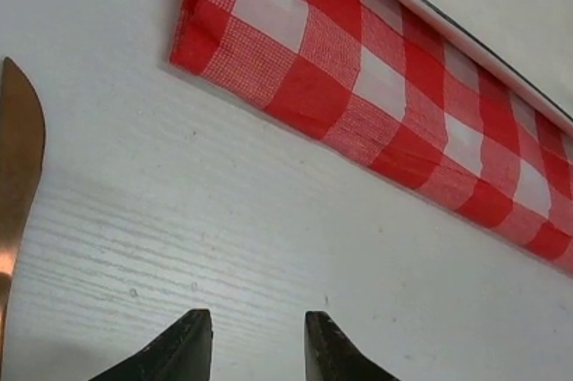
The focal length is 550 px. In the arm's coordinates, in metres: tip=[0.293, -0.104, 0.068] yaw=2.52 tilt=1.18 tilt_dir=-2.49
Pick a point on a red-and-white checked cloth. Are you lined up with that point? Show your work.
Red-and-white checked cloth: pixel (290, 24)
Going straight down, the gripper lands at: (169, 335)
Offset right in the image: about 0.036 m
Offset up in the image: about 0.125 m
Image right, in the arm's axes = (cos(yaw), sin(yaw)) = (cos(2.52), sin(2.52)) = (-0.813, 0.582)
Image up, in the arm's axes = (-sin(yaw), cos(yaw)) = (-0.582, -0.813)
Move = offset right * image right + offset up * image up = 0.036 * (-0.813, 0.582) + 0.125 * (-0.582, -0.813) = (-0.102, -0.081) m
New position = tip + move = (0.293, -0.104) + (-0.102, -0.081) = (0.191, -0.185) m
Length of the move = sqrt((-0.102)^2 + (-0.081)^2) = 0.130 m
Lined up (within 0.02 m)? 0.130 >= 0.02, so no
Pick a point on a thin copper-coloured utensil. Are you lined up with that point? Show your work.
Thin copper-coloured utensil: pixel (20, 121)
Going straight down, the gripper lands at: (169, 335)
Offset right in the image: about -0.057 m
Offset up in the image: about 0.069 m
Image right, in the arm's axes = (cos(yaw), sin(yaw)) = (cos(2.52), sin(2.52)) = (-0.813, 0.582)
Image up, in the arm's axes = (-sin(yaw), cos(yaw)) = (-0.582, -0.813)
Move = offset right * image right + offset up * image up = -0.057 * (-0.813, 0.582) + 0.069 * (-0.582, -0.813) = (0.006, -0.089) m
New position = tip + move = (0.293, -0.104) + (0.006, -0.089) = (0.299, -0.193) m
Length of the move = sqrt(0.006^2 + (-0.089)^2) = 0.089 m
Lined up (within 0.02 m)? 0.089 >= 0.02, so no
